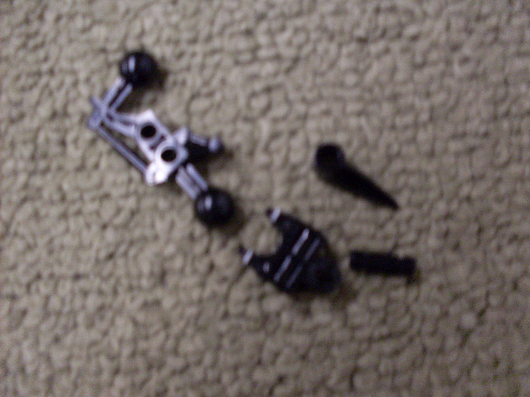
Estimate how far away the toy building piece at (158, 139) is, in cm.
14.6
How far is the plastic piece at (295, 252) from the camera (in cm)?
14.3
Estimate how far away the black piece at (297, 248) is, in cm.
14.3
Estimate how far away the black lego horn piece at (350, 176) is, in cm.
14.6
